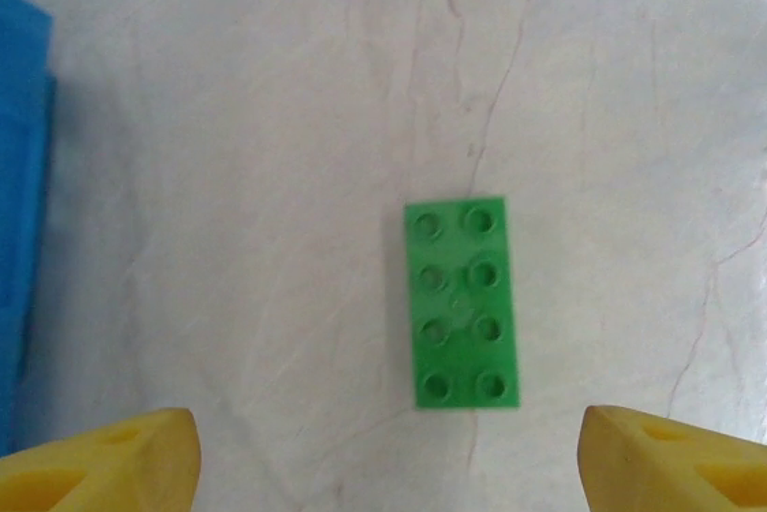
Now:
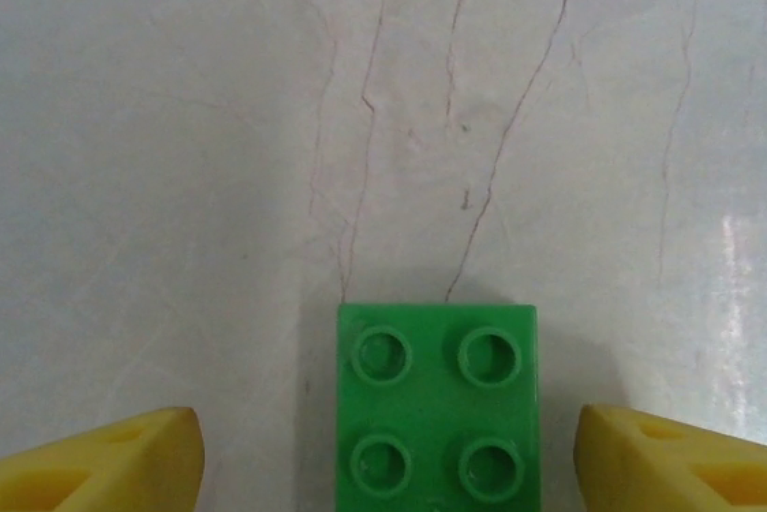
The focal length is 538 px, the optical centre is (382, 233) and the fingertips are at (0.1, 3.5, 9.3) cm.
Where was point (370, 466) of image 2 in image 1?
[425, 280]
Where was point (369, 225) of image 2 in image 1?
[416, 169]
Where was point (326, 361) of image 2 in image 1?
[397, 242]
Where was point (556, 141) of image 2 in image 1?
[520, 112]
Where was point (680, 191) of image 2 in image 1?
[592, 135]
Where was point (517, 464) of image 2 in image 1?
[498, 269]
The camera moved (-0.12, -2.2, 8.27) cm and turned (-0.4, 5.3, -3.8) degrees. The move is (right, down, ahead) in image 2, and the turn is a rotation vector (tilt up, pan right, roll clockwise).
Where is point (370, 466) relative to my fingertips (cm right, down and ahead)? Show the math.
In image 1: (425, 280)
Lens distortion: small
Corrected for the turn = (425, 280) rotated by (0.4, -5.3, 3.8) degrees = (372, 277)
Disparity in y = 277 - 466 = -189 px
Pixels from centre = 277 - 233 = 44 px
Depth = (focal length * move down - pixels from centre * move ahead) / disparity = (538 * (-2.2) - 44 * 8.27) / (-189) = (-1183.6 - 363.88) / (-189) = -1547.48 / (-189) = 8.2 cm
Right of the camera = (x - centre x) * depth / focal length = (370 - 382) * 8.2 / 538 = -0.2 cm
Down from the camera = (y - centre y) * depth / focal length = (466 - 233) * 8.2 / 538 = 3.6 cm
From the fingertips = (right, down, depth) - fingertips = (-0.2, 3.6, 8.2) - (0.1, 3.5, 9.3) = (-0.3, 0.1, -1.1) cm
Would closing now pinch that exact spot? yes
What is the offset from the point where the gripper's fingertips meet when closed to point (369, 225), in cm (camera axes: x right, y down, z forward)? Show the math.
In image 1: (416, 169)
Lens distortion: small
Corrected for the turn = (416, 169) rotated by (0.4, -5.3, 3.8) degrees = (371, 166)
Disparity in y = 166 - 225 = -59 px
Pixels from centre = 166 - 233 = -67 px
Depth = (focal length * move down - pixels from centre * move ahead) / disparity = (538 * (-2.2) - (-67) * 8.27) / (-59) = (-1183.6 - (-554.09)) / (-59) = -629.51 / (-59) = 10.7 cm
Right of the camera = (x - centre x) * depth / focal length = (369 - 382) * 10.7 / 538 = -0.3 cm
Down from the camera = (y - centre y) * depth / focal length = (225 - 233) * 10.7 / 538 = -0.2 cm
From the fingertips = (right, down, depth) - fingertips = (-0.3, -0.2, 10.7) - (0.1, 3.5, 9.3) = (-0.4, -3.7, 1.4) cm
Would closing now pinch that exact spot? no
